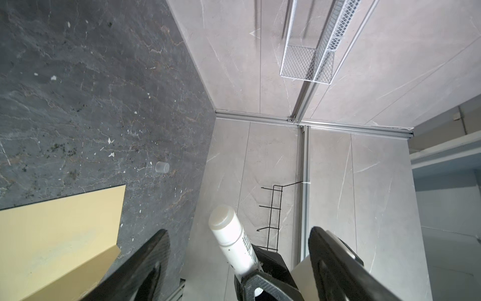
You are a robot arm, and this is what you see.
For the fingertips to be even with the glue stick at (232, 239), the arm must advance 3 cm.
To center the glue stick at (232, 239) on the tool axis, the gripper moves 1 cm to the left and 4 cm down.
